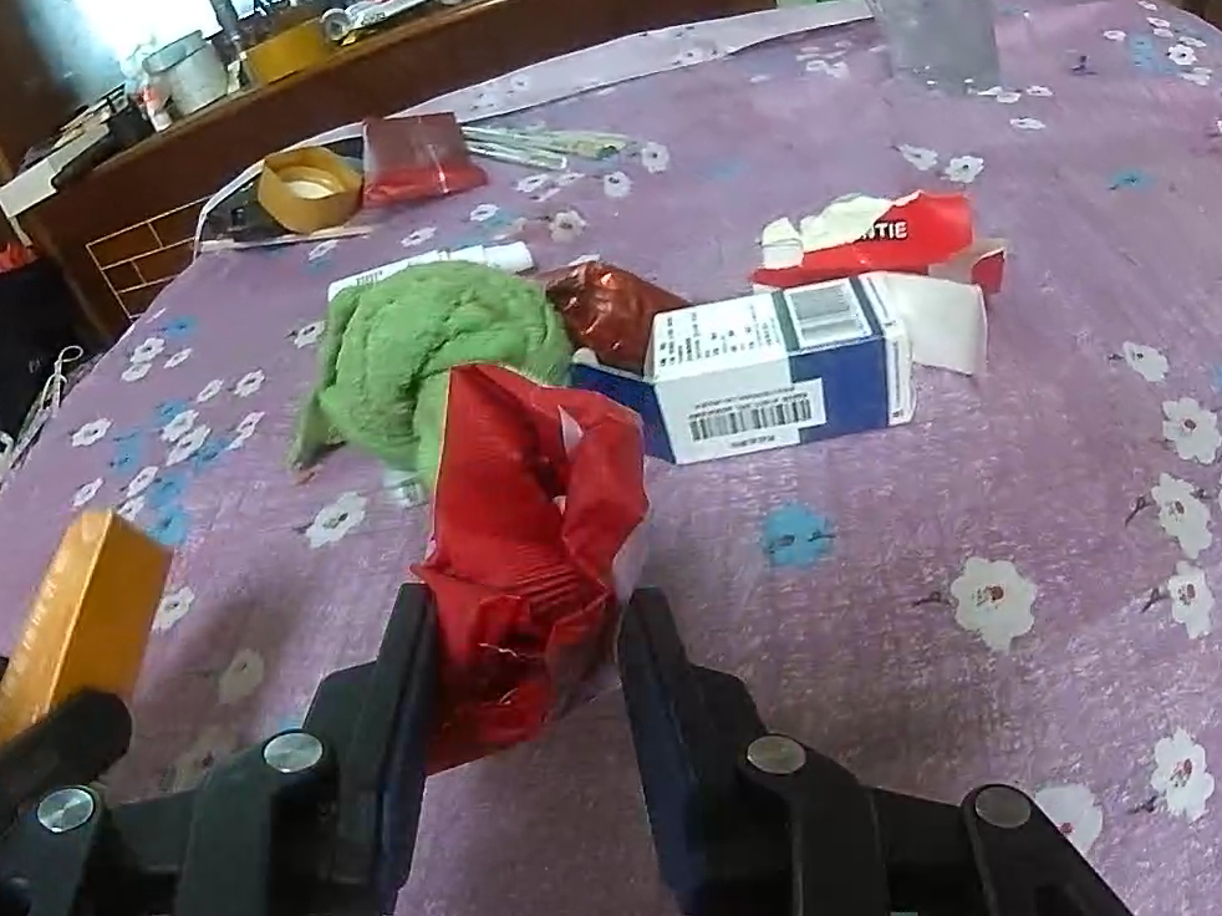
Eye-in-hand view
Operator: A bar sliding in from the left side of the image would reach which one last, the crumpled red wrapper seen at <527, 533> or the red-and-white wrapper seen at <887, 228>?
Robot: the red-and-white wrapper
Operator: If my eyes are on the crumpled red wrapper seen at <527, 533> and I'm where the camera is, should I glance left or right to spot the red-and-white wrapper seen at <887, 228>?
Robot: right
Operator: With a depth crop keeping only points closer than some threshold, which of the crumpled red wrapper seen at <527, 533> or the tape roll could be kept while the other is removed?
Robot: the crumpled red wrapper
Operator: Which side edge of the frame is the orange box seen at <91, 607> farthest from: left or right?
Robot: right
